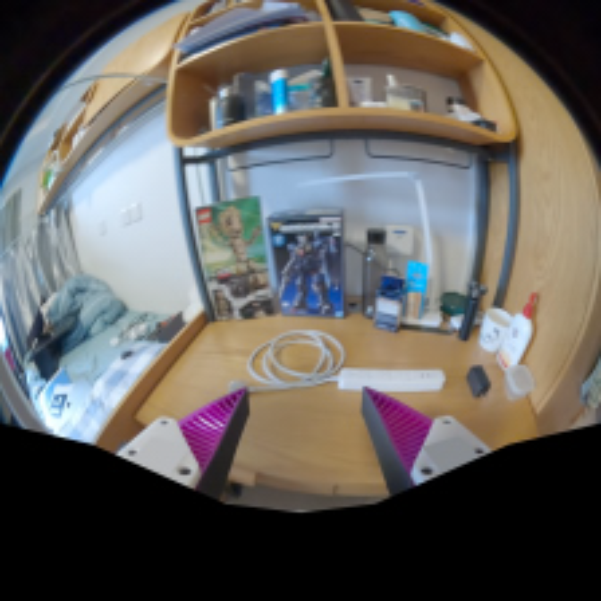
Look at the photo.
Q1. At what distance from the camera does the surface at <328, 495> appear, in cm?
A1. From the lens, the surface at <328, 495> is about 34cm away.

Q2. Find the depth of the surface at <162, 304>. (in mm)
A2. The surface at <162, 304> lies at roughly 1081mm from the camera.

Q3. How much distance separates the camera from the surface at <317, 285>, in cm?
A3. In camera coordinates, the surface at <317, 285> has a depth of 64cm.

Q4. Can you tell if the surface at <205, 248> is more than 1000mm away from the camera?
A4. no

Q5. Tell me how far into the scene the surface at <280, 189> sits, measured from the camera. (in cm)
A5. The estimated depth of the surface at <280, 189> from the camera is 70cm.

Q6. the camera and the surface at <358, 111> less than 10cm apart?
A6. no

